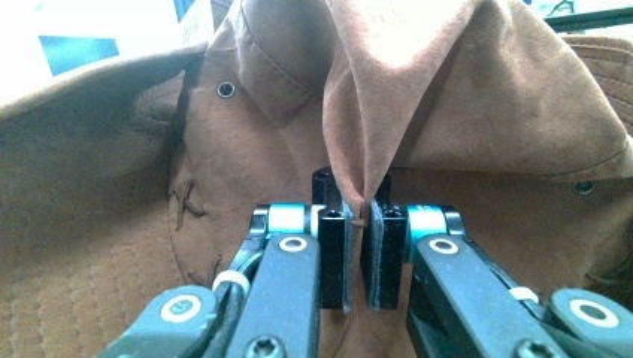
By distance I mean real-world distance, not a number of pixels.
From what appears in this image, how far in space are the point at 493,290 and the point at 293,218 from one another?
1.90 inches

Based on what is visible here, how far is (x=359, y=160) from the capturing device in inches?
4.31

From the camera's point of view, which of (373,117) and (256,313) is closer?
(256,313)

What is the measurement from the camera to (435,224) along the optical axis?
0.082 metres

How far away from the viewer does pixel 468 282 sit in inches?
2.45

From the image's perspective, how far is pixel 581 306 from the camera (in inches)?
2.19

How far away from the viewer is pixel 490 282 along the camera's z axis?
0.203 ft

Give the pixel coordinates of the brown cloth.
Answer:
[357,140]

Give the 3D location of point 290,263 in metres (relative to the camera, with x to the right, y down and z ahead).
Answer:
(-0.006, 0.018, 0.068)

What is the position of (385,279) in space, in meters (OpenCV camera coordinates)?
(0.019, 0.028, 0.089)

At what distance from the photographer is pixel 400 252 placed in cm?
8.7

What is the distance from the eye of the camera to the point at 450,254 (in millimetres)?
71

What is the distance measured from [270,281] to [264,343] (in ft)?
0.046

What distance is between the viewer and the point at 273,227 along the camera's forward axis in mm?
84

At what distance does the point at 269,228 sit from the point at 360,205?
0.030m

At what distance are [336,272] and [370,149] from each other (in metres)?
0.037

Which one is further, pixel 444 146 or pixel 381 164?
pixel 444 146
